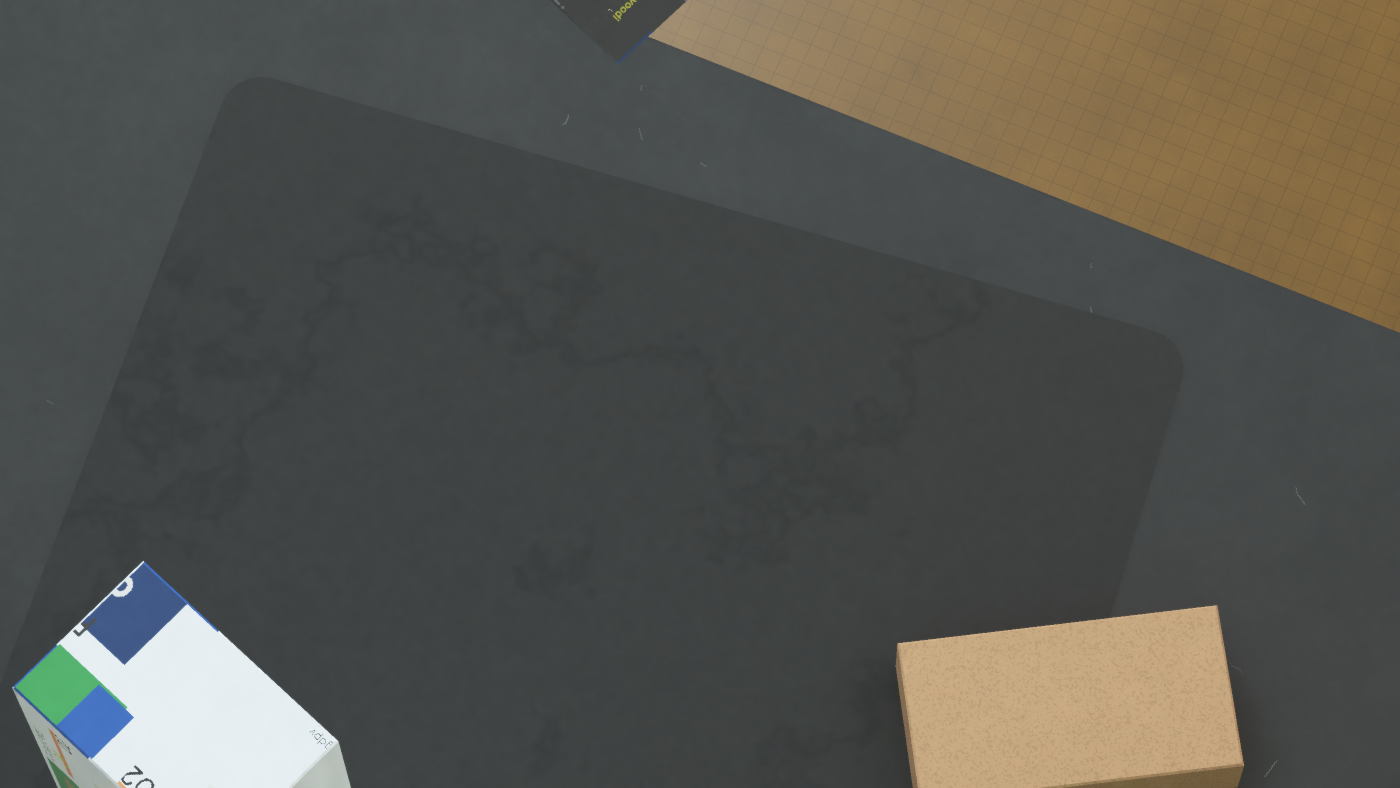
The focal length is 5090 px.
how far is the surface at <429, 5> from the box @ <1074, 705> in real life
approximately 1.2 feet

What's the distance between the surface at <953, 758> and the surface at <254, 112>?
approximately 1.2 feet

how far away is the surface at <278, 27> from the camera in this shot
approximately 6.5 feet

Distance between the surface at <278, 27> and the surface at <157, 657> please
approximately 1.1 feet

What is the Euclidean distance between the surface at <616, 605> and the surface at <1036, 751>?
approximately 0.6 feet

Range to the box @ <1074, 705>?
approximately 6.0 feet

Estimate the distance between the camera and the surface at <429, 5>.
approximately 6.5 feet

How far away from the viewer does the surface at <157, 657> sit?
approximately 5.6 feet

